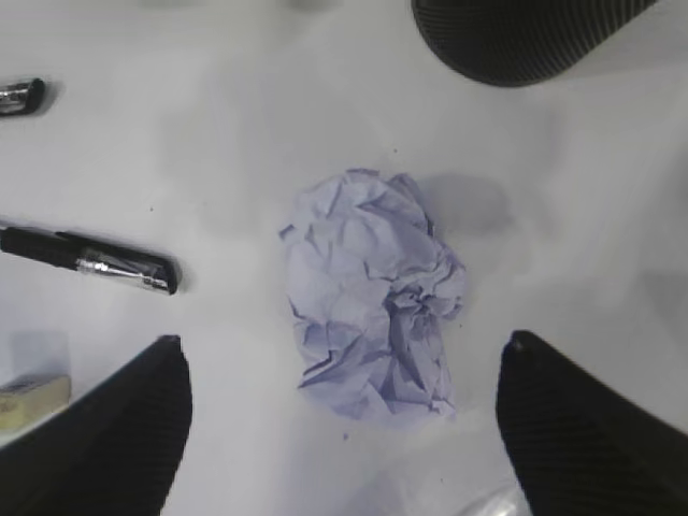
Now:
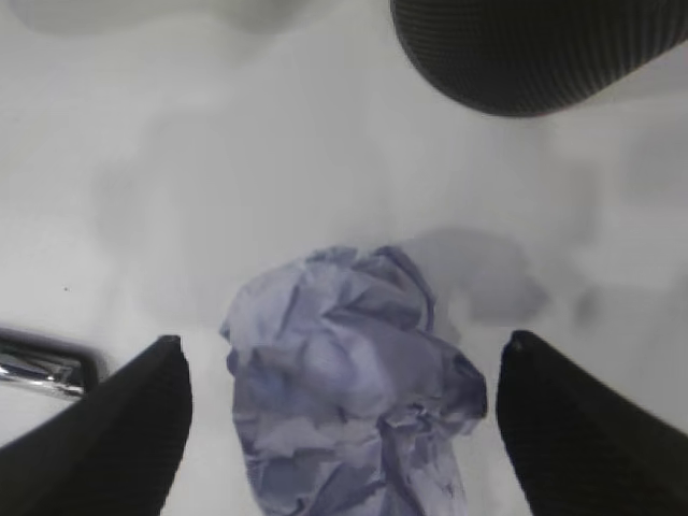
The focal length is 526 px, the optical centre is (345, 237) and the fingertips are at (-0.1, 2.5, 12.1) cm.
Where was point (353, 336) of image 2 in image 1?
[377, 219]
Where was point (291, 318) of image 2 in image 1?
[336, 206]
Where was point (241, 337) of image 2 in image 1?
[301, 219]
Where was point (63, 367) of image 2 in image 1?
[150, 267]
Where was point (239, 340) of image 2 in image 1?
[299, 222]
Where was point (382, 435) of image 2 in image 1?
[390, 313]
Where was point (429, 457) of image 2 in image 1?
[424, 335]
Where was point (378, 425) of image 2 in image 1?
[388, 305]
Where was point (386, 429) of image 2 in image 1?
[394, 309]
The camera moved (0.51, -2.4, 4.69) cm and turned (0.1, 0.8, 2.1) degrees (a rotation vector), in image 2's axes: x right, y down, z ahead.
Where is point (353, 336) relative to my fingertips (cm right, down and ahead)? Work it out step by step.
Same point in image 1: (377, 219)
Lens distortion: small
Without the rotation = (377, 219) rotated by (-0.1, -0.8, -2.1) degrees = (369, 219)
Parallax in y = 219 − 336 = -117 px
Pixels from centre = 219 − 237 = -18 px
Depth = (focal length × move down − pixels from centre × move ahead) ÷ parallax = (526 × (-2.4) − (-18) × 4.69) ÷ (-117) = (-1262.4 − (-84.42)) ÷ (-117) = -1177.98 ÷ (-117) = 10.1 cm
Right of the camera = (x − centre x) × depth ÷ focal length = (353 − 345) × 10.1 ÷ 526 = 0.2 cm
Down from the camera = (y − centre y) × depth ÷ focal length = (336 − 237) × 10.1 ÷ 526 = 1.9 cm
From the fingertips = (right, down, depth) − fingertips = (0.2, 1.9, 10.1) − (-0.1, 2.5, 12.1) = (0.3, -0.6, -2.0) cm
Would the fingertips close on that exact spot? maybe
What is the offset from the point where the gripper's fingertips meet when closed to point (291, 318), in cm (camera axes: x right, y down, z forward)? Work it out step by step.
Same point in image 1: (336, 206)
Lens distortion: small
Without the rotation = (336, 206) rotated by (-0.1, -0.8, -2.1) degrees = (328, 207)
Parallax in y = 207 − 318 = -111 px
Pixels from centre = 207 − 237 = -30 px
Depth = (focal length × move down − pixels from centre × move ahead) ÷ parallax = (526 × (-2.4) − (-30) × 4.69) ÷ (-111) = (-1262.4 − (-140.7)) ÷ (-111) = -1121.7 ÷ (-111) = 10.1 cm
Right of the camera = (x − centre x) × depth ÷ focal length = (291 − 345) × 10.1 ÷ 526 = -1.0 cm
Down from the camera = (y − centre y) × depth ÷ focal length = (318 − 237) × 10.1 ÷ 526 = 1.6 cm
From the fingertips = (right, down, depth) − fingertips = (-1.0, 1.6, 10.1) − (-0.1, 2.5, 12.1) = (-0.9, -0.9, -2.0) cm
Would the fingertips close on that exact spot? maybe
